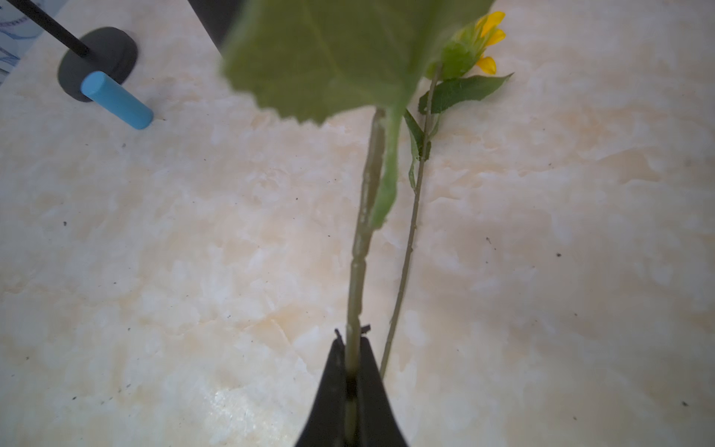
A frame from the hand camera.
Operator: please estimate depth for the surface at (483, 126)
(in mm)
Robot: 233
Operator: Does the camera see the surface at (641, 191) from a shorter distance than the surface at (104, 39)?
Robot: Yes.
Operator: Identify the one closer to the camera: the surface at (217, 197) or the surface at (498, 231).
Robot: surface at (498, 231)
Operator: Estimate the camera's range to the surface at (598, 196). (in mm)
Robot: 199
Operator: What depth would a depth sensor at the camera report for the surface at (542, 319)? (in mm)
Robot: 182
